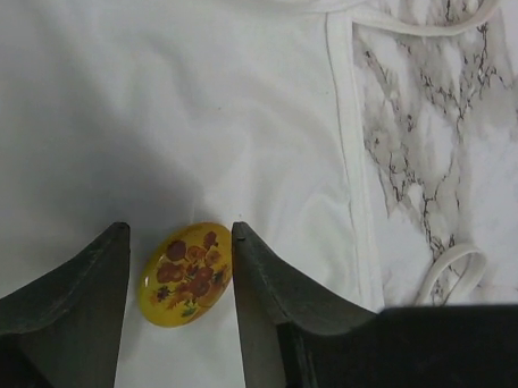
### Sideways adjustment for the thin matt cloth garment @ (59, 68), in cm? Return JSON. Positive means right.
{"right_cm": -3.4}

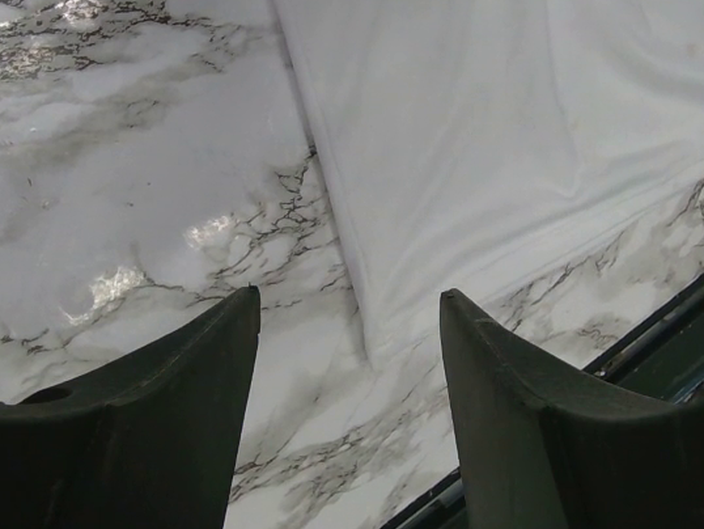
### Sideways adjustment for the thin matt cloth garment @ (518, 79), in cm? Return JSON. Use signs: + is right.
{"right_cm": 7.8}

